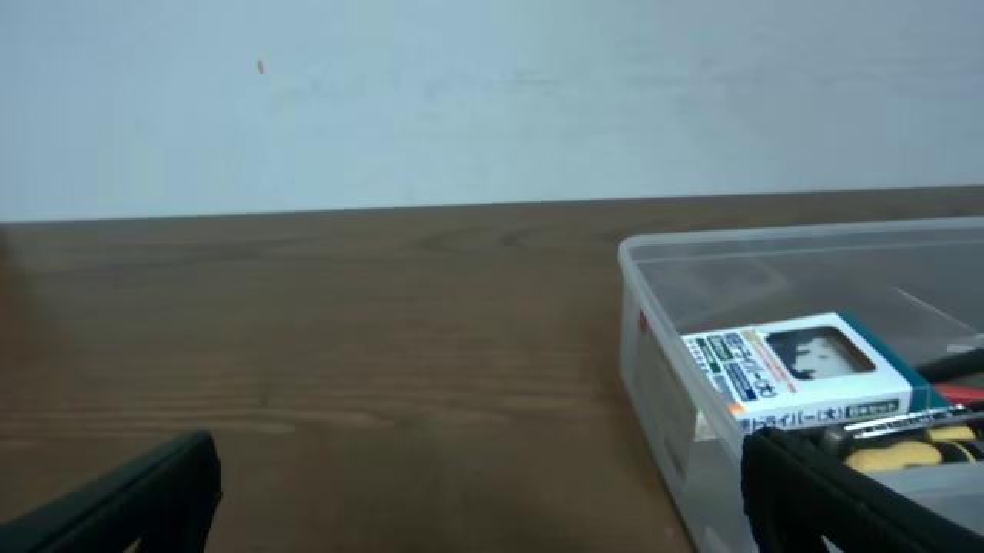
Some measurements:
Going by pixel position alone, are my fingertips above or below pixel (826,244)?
Below
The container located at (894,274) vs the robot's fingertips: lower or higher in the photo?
Higher
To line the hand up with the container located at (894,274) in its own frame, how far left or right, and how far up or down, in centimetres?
Right by 28.7 centimetres; down by 8.2 centimetres
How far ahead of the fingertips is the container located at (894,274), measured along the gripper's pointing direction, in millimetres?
250 millimetres
